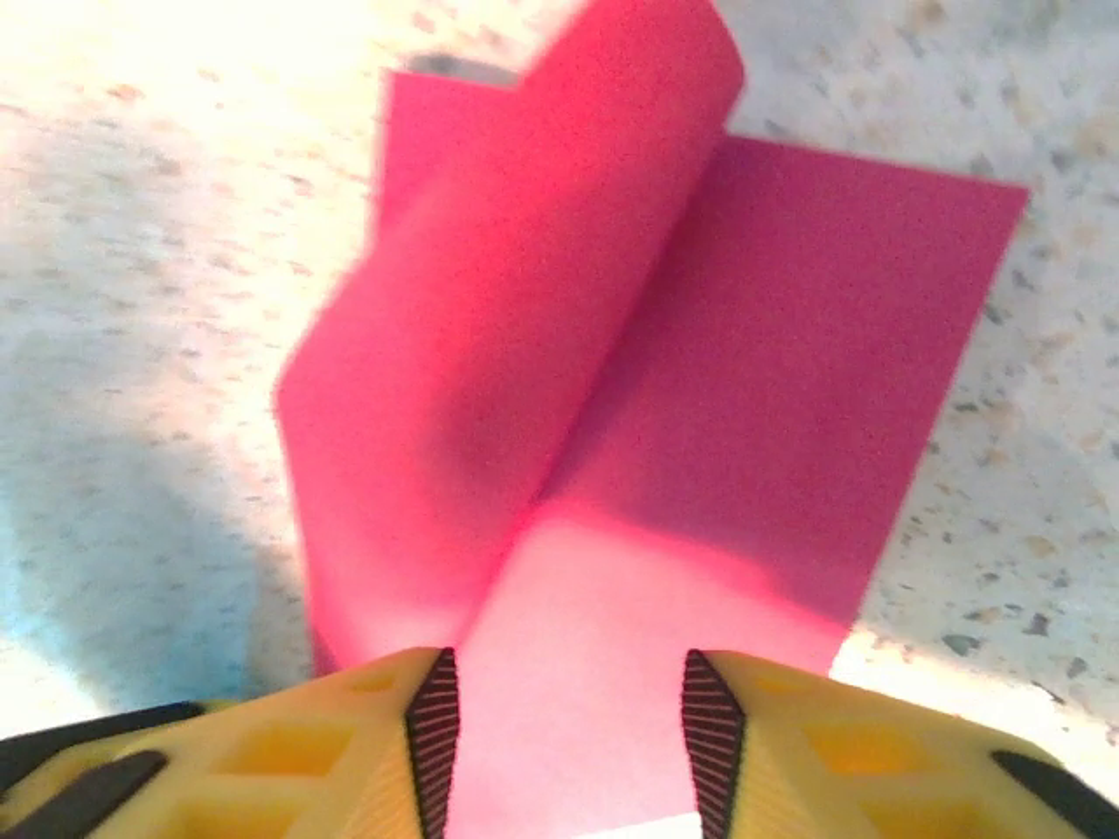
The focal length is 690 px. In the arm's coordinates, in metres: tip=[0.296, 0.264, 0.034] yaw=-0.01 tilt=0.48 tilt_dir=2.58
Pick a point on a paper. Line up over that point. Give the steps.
Paper: pixel (717, 502)
Going straight down, the gripper lands at: (636, 598)
Gap right in the image: about 0.014 m
Gap up in the image: about 0.019 m
Image right, in the arm's axes = (cos(yaw), sin(yaw)) = (cos(-0.01), sin(-0.01)) = (1.000, -0.010)
Image up, in the arm's axes = (-sin(yaw), cos(yaw)) = (0.010, 1.000)
Move = gap right * image right + gap up * image up = 0.014 * (1.000, -0.010) + 0.019 * (0.010, 1.000) = (0.014, 0.019) m
Goal = tip + move = (0.296, 0.264) + (0.014, 0.019) = (0.310, 0.283) m
Length of the move = sqrt(0.014^2 + 0.019^2) = 0.024 m
Lined up to begin with (within 0.02 m)? 0.024 >= 0.02, so no
